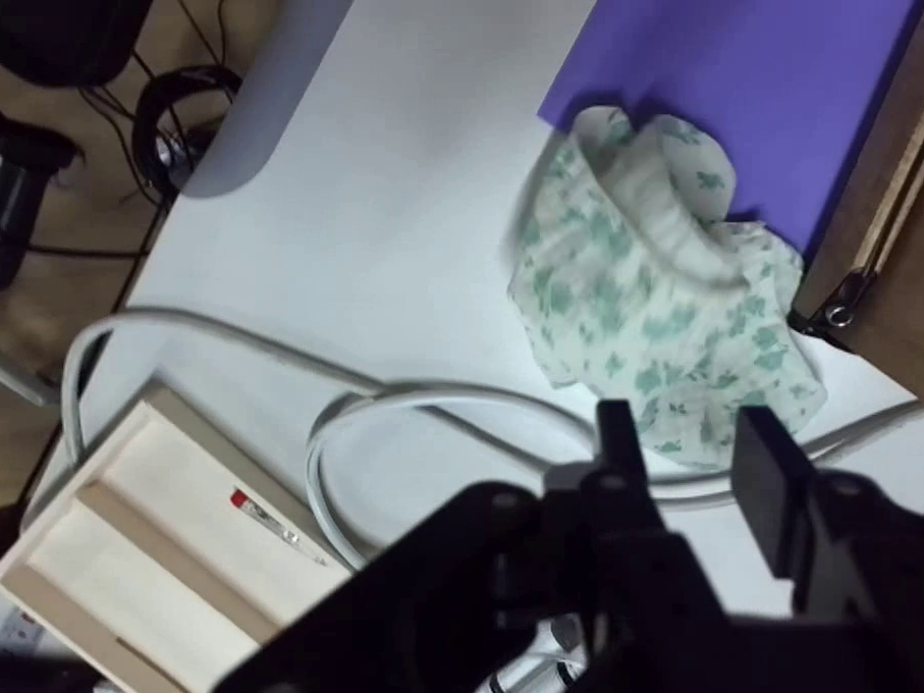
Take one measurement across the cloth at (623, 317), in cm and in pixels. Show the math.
True span ~ 14.3 cm
Endpoints: (546, 373), (757, 222)
Span in the image = sqrt((757 - 546)**2 + (373 - 222)**2) = 259 px
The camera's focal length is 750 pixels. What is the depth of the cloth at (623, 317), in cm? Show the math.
Distance from the camera = focal length * true span / span in the image = 750 * 14.3 / 259 = 41.4 cm
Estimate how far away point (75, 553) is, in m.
0.49
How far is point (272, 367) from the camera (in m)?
0.45
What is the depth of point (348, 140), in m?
0.40
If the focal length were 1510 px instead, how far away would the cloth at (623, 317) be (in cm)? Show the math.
Distance from the camera = focal length * true span / span in the image = 1510 * 14.3 / 259 = 83.4 cm
